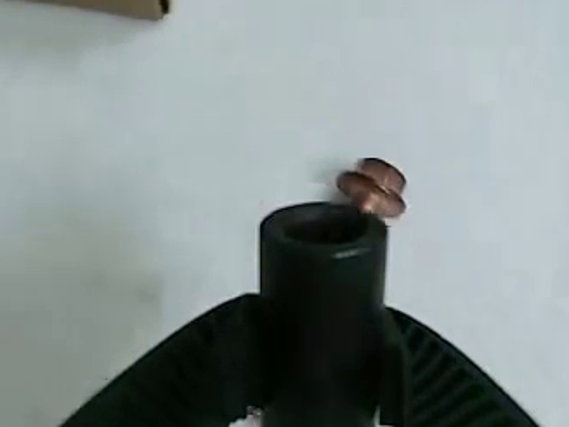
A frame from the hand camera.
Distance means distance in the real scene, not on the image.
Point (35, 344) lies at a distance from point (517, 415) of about 13.9 centimetres.
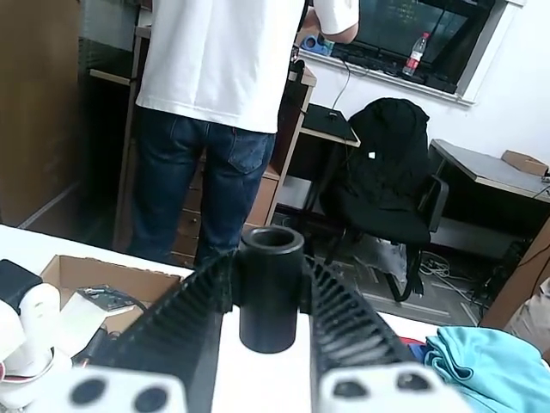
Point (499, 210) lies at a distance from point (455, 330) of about 204.7 centimetres.
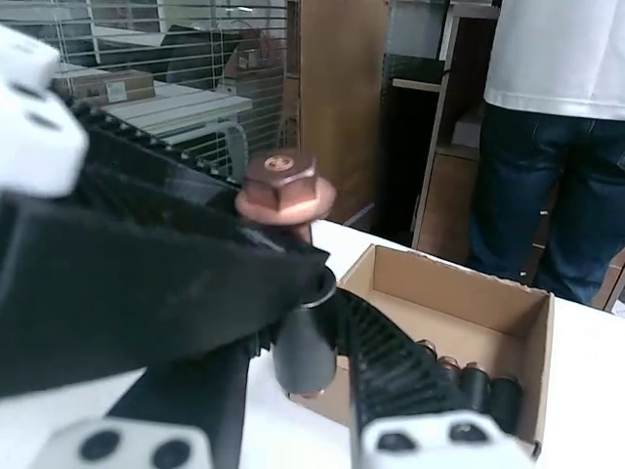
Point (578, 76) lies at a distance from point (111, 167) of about 77.0 centimetres.
